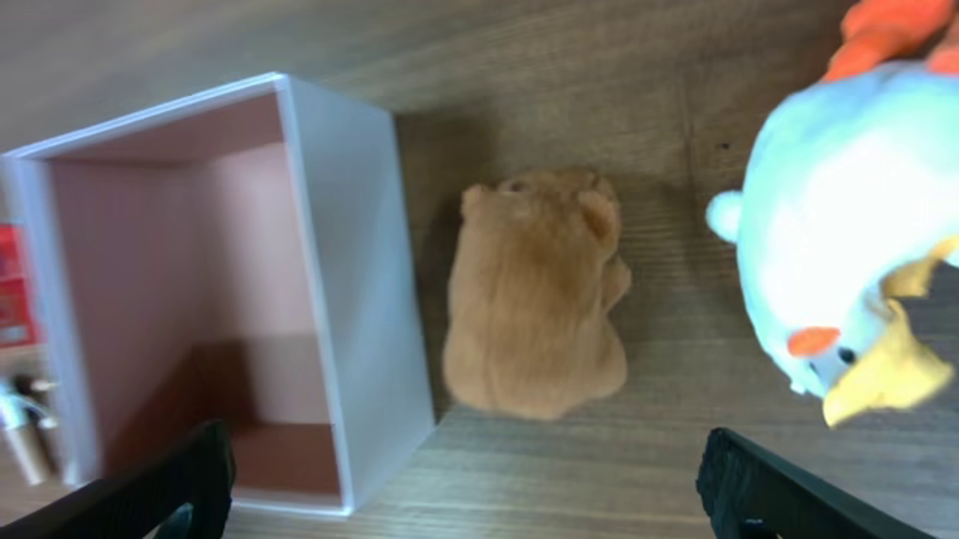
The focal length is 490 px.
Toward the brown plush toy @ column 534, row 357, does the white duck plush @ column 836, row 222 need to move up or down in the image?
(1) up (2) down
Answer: 2
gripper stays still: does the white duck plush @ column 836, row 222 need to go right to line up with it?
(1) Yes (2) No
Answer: 2
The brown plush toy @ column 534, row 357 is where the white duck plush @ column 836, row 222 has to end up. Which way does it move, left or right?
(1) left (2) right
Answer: 1
